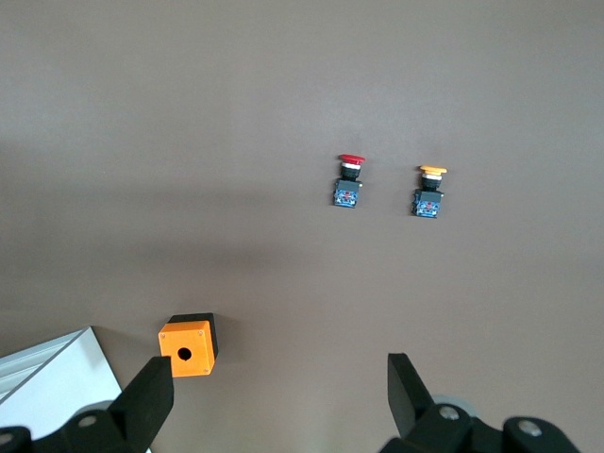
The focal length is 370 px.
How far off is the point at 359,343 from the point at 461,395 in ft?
0.705

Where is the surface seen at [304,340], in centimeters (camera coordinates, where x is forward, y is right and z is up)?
(62.8, 0.0, -19.3)

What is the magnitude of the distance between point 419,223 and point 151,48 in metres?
0.489

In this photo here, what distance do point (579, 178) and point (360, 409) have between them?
1.754ft

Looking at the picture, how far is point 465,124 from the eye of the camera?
0.559 metres

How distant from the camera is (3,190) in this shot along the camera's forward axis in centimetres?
57.3

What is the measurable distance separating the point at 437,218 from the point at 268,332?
0.339 metres

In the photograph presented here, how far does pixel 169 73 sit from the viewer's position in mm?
542

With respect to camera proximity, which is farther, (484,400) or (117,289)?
(484,400)

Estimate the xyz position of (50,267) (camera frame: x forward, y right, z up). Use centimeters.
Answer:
(59.8, -41.9, -6.5)

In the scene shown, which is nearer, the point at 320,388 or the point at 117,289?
the point at 117,289

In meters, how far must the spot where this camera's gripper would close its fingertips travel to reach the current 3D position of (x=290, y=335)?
0.478

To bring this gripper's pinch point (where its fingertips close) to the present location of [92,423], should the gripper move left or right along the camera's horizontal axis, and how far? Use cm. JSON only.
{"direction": "left", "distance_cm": 4.9}

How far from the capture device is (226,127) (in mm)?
558

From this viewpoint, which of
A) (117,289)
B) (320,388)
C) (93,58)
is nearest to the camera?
(93,58)

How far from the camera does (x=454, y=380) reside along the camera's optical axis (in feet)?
2.117

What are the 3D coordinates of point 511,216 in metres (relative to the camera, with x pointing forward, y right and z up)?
(0.588, 0.336, 0.019)

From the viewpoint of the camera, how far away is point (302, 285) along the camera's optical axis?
60.8 centimetres

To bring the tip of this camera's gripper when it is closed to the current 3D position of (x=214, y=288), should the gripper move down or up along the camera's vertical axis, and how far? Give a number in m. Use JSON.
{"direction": "down", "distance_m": 0.041}

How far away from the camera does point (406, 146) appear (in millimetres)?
566

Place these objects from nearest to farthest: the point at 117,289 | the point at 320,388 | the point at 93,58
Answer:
1. the point at 93,58
2. the point at 117,289
3. the point at 320,388

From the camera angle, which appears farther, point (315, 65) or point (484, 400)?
point (484, 400)

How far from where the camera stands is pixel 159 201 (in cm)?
57.9

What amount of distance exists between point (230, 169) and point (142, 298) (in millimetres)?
265

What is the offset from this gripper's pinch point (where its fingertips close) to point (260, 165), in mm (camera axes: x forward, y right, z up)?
(406, -56, 157)

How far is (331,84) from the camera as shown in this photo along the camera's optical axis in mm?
547

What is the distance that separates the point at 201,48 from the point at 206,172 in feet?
0.595
